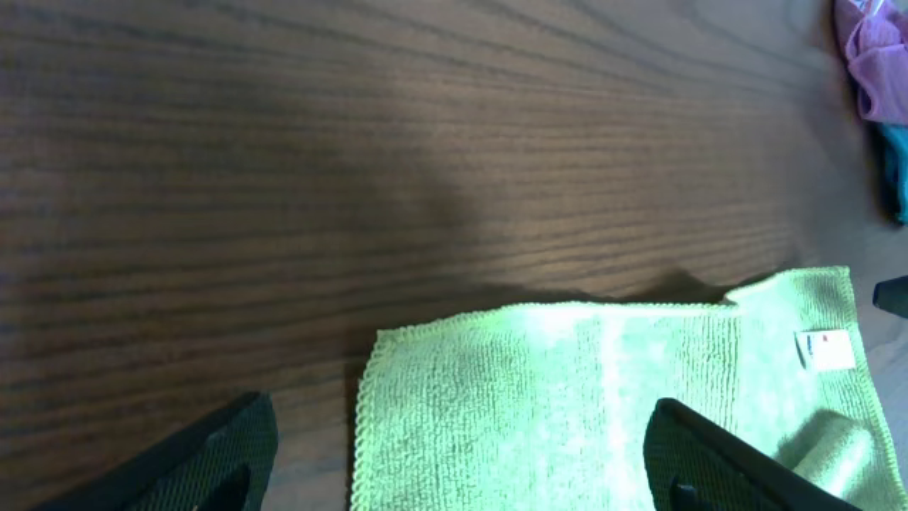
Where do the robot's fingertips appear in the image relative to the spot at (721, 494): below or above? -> Above.
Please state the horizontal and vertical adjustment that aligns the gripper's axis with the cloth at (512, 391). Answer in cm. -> Right 1.9 cm, down 3.6 cm.
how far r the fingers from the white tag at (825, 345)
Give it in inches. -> 10.2 in.
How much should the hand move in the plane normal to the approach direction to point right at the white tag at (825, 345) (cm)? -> Right 20.5 cm, down 8.4 cm.
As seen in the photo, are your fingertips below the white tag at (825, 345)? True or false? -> True.
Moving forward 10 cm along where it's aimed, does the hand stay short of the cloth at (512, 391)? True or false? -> False.
